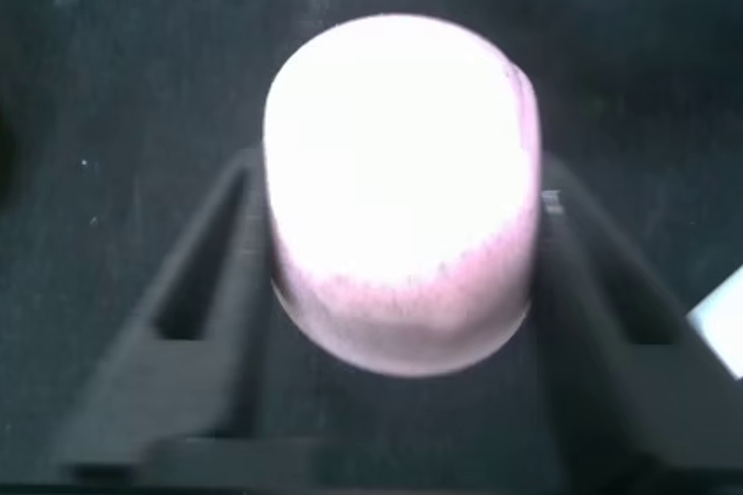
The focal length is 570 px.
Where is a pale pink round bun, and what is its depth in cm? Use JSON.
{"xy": [399, 184], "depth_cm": 9.1}
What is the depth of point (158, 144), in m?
0.145
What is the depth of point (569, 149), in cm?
13.7
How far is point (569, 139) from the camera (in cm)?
13.7
